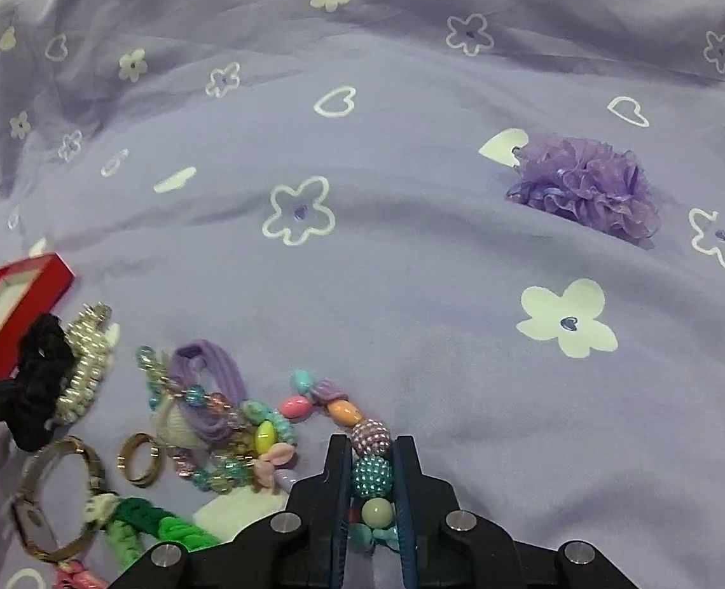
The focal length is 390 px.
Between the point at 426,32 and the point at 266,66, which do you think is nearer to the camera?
the point at 426,32

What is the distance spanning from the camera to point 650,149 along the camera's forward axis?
217 mm

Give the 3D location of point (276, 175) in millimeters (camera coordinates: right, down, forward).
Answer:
(-54, -76, 235)

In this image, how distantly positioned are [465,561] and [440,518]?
13 mm

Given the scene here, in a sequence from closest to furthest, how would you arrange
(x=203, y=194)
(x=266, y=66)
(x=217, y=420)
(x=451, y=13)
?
(x=217, y=420) → (x=203, y=194) → (x=451, y=13) → (x=266, y=66)

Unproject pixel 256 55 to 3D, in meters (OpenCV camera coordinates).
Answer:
(-0.107, -0.249, 0.340)

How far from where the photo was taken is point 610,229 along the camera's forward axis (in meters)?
0.151

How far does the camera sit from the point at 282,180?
224 mm

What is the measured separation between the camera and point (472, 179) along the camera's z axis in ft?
0.713

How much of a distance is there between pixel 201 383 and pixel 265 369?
0.027 metres

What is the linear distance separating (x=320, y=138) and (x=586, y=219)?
0.620 feet

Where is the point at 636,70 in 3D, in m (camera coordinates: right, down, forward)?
(0.233, -0.206, 0.237)

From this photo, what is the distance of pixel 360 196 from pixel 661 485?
0.184 m

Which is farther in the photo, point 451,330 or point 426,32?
point 426,32

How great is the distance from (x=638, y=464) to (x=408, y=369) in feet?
0.295

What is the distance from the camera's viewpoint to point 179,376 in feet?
0.457

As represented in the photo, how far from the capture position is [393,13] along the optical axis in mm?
296

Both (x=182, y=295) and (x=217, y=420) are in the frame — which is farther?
(x=182, y=295)

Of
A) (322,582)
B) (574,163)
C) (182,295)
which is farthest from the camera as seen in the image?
(182,295)

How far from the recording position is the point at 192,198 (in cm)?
25.3

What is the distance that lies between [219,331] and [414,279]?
9.2 cm

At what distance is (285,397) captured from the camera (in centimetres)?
14.3

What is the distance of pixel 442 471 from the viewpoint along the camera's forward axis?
0.112m
